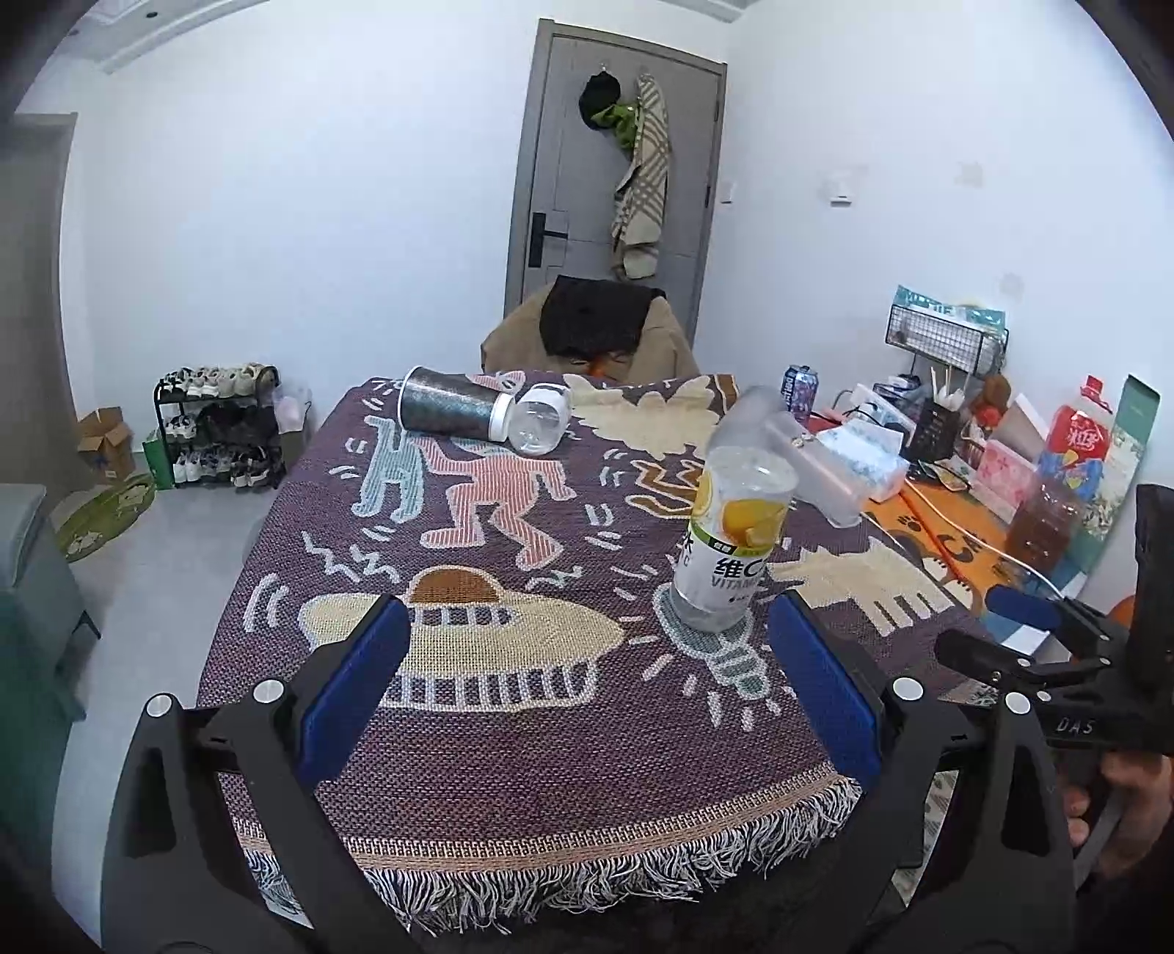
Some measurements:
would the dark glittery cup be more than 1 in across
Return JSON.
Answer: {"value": true}
